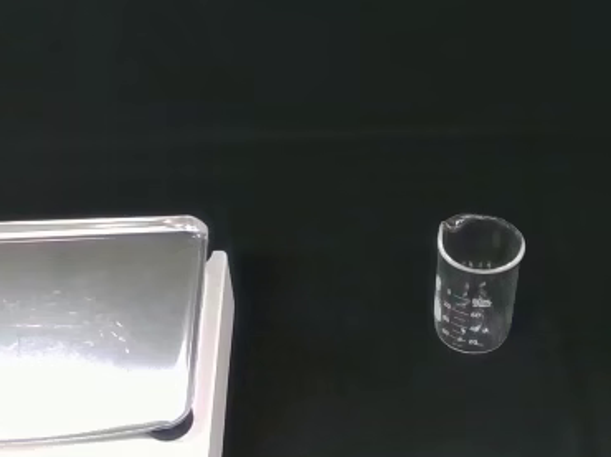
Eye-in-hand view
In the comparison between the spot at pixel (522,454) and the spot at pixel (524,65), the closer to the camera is the spot at pixel (522,454).
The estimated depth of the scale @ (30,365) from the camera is five hundred fifty-four millimetres.
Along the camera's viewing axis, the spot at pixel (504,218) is seven hundred thirty millimetres out.
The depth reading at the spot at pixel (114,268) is six hundred five millimetres.
